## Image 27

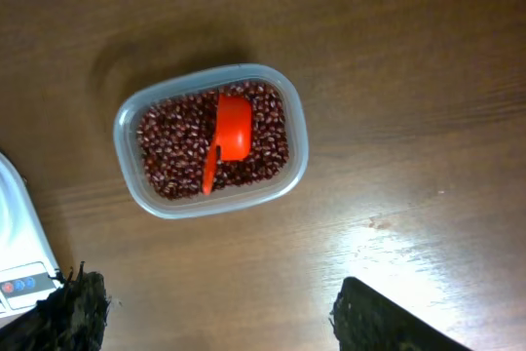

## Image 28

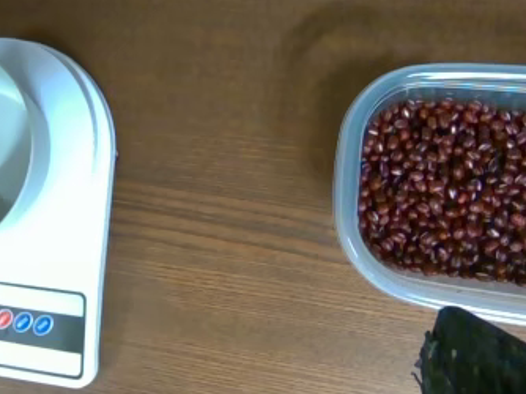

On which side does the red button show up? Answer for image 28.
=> left
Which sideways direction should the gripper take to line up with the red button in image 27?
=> left
